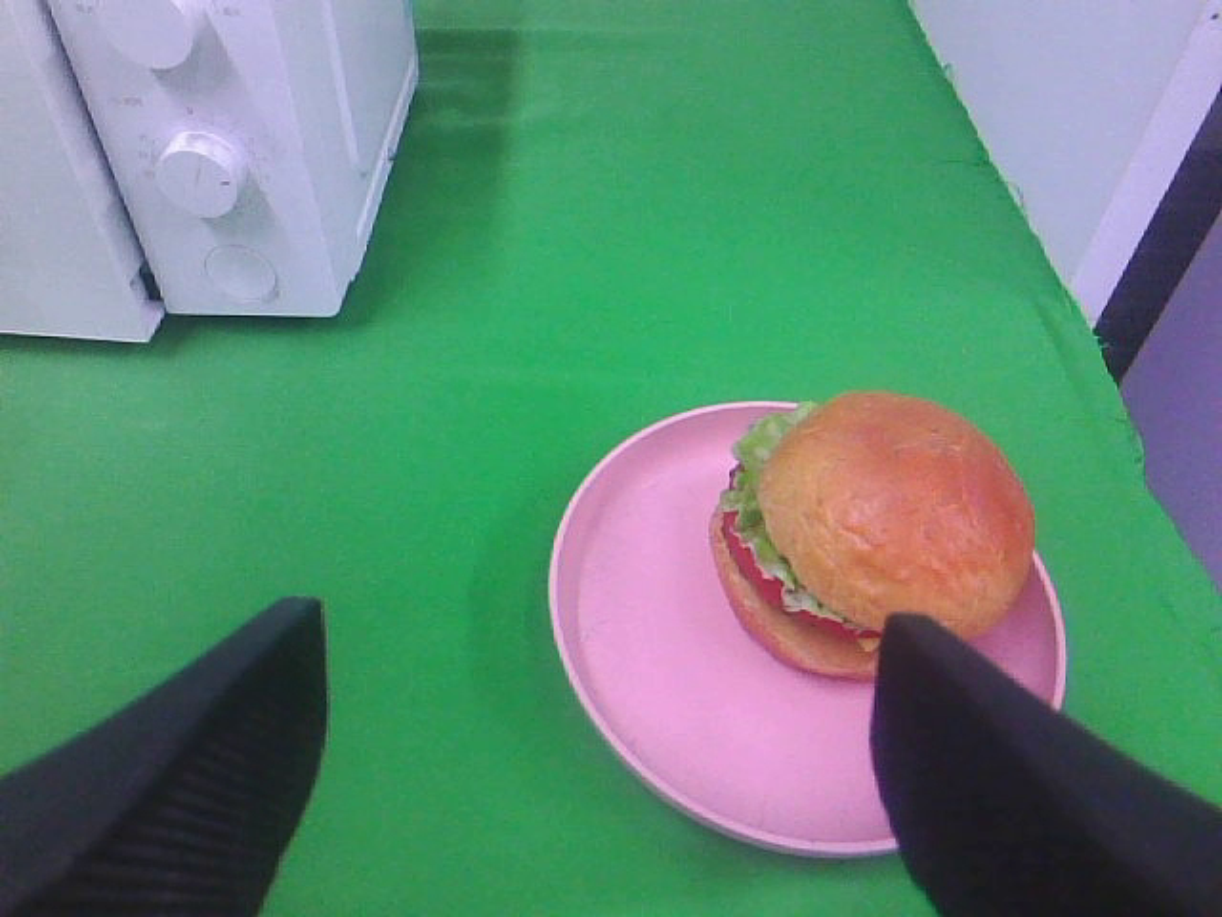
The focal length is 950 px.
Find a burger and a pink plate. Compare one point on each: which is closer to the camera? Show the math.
Burger: at (879, 530), depth ≈ 32.8 cm
Pink plate: at (650, 660), depth ≈ 38.2 cm
Compare the depths: 32.8 < 38.2
Closer to the camera: burger
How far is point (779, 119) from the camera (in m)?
0.701
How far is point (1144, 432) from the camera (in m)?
1.191
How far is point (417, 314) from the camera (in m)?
0.543
